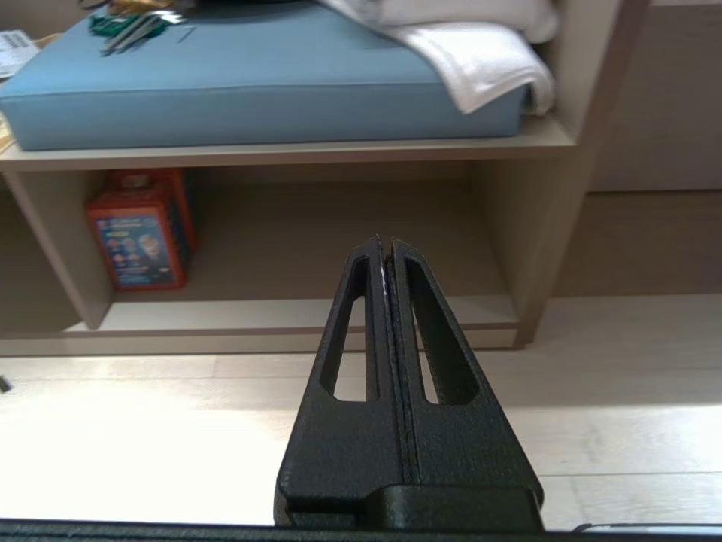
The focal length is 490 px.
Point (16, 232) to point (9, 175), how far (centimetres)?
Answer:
about 51.7cm
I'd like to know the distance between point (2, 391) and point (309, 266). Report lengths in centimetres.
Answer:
about 61.8cm
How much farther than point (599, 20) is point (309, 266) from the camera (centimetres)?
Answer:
about 40.6cm
